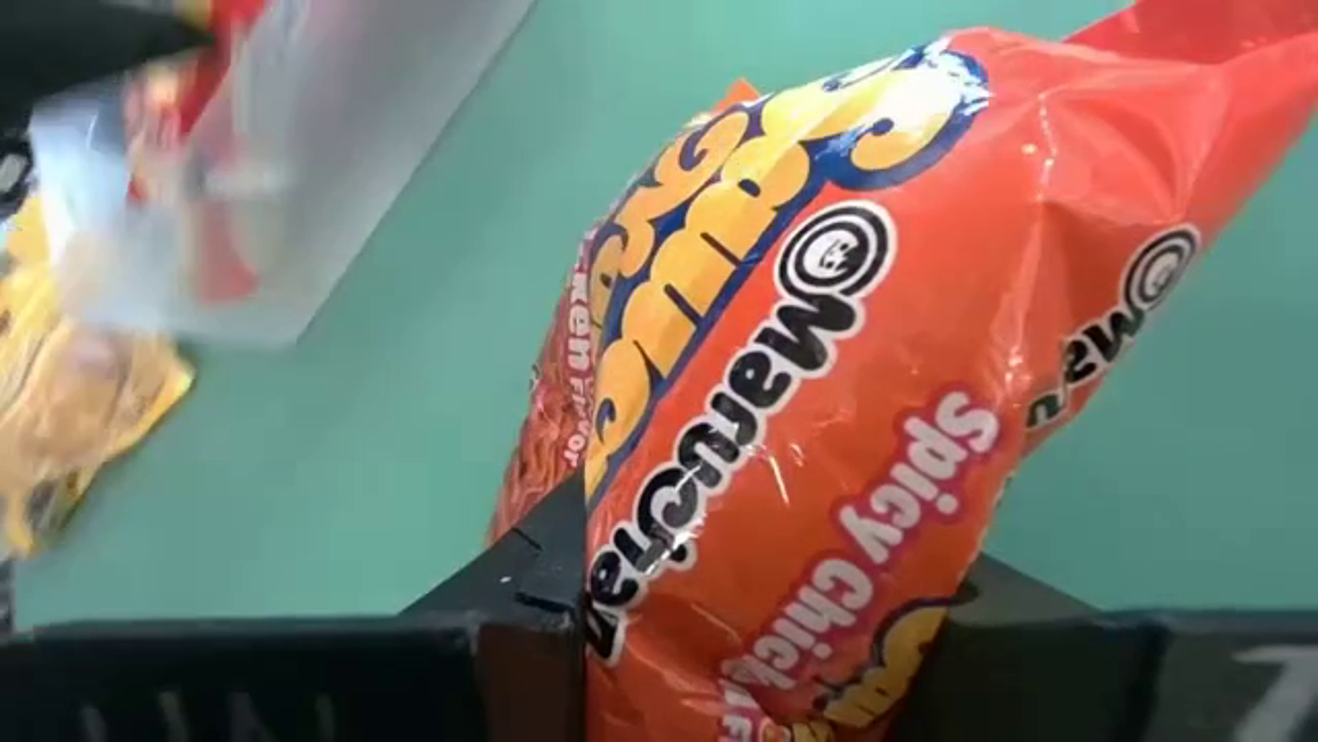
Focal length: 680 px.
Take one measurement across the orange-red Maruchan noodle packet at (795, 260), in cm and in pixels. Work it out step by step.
Actual size ≈ 5.5 cm
Edges: (655, 163), (1044, 434)
Size in the image = √((1044 - 655)² + (434 - 163)²) = 474 px
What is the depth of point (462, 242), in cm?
23.4
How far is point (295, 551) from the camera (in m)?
0.235
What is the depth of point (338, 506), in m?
0.229
